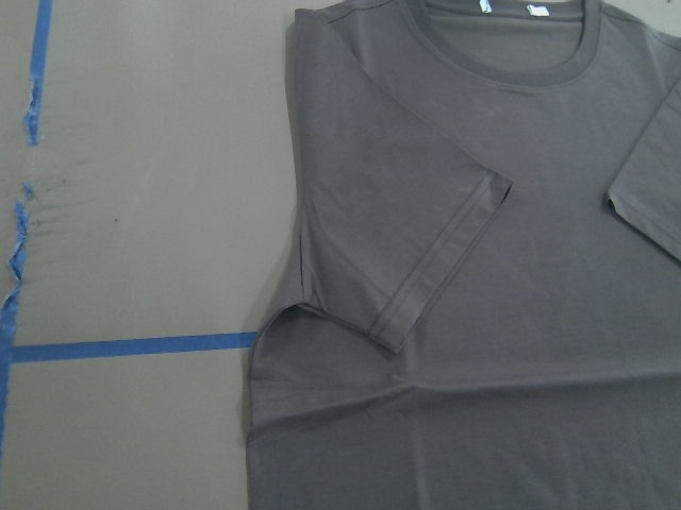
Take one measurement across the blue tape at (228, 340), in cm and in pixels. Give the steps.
True size ~ 14.4 cm
Edge pixels: (11, 354), (252, 339)
Size in the image = sqrt((252 - 11)**2 + (354 - 339)**2) = 241 px
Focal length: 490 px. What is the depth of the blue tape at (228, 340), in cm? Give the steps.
Distance = focal length * true size / size in the image = 490 * 14.4 / 241 = 29.3 cm
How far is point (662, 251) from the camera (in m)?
0.401
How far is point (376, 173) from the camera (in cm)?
38.2
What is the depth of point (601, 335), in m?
0.367
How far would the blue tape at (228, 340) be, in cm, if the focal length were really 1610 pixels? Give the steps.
Distance = focal length * true size / size in the image = 1610 * 14.4 / 241 = 96.2 cm
